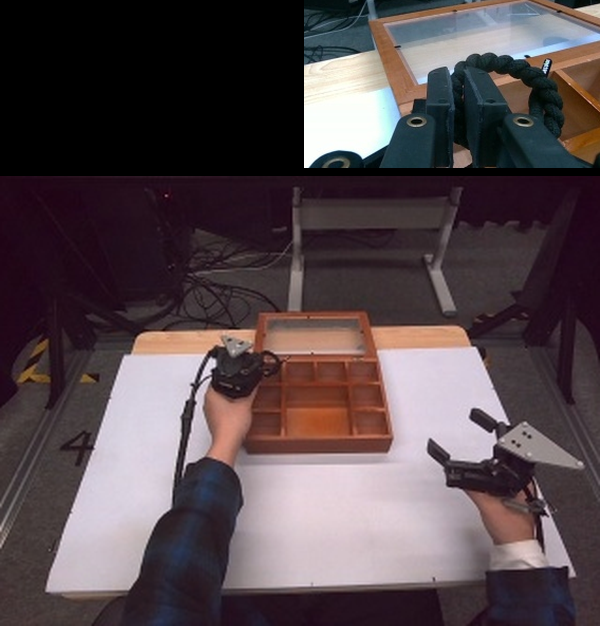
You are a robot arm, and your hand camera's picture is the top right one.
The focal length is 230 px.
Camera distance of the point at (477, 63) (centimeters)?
Approximately 12.7 cm.
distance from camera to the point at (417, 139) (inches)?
Its depth is about 2.6 in.
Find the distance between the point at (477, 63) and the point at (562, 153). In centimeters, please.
About 7.4 cm apart.
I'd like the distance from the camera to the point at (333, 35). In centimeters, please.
The depth is 151.0 cm.
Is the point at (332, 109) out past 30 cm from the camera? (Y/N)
N
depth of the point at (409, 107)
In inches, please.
I'd say 6.1 in.
